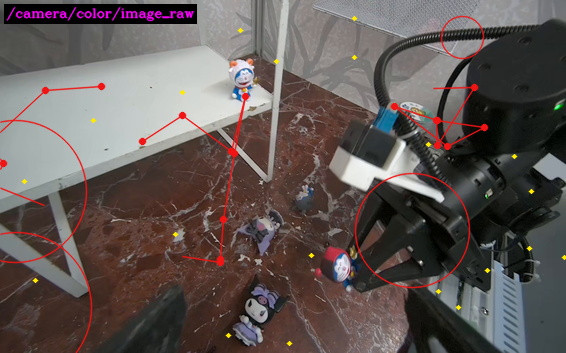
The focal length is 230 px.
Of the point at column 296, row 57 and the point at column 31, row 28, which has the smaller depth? point at column 31, row 28
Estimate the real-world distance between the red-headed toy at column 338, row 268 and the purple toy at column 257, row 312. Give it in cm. 12.0
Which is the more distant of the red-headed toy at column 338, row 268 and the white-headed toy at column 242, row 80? white-headed toy
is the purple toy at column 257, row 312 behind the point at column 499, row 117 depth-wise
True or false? true
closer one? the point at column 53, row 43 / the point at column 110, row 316 point at column 110, row 316
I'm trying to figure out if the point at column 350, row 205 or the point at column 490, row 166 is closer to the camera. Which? point at column 490, row 166
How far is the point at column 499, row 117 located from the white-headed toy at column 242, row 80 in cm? 25.0
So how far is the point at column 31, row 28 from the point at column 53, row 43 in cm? 3.3
